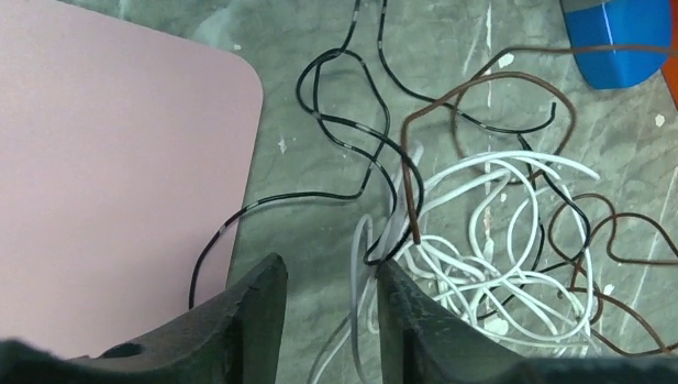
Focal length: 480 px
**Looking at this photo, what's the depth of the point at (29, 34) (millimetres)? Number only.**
135

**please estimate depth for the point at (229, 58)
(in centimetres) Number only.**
15.7

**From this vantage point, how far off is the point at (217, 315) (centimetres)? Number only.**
9.3

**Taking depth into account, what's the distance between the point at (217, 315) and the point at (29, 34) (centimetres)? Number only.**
10.2

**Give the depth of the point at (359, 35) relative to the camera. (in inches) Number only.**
6.9

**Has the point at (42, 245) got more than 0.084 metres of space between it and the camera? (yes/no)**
Yes

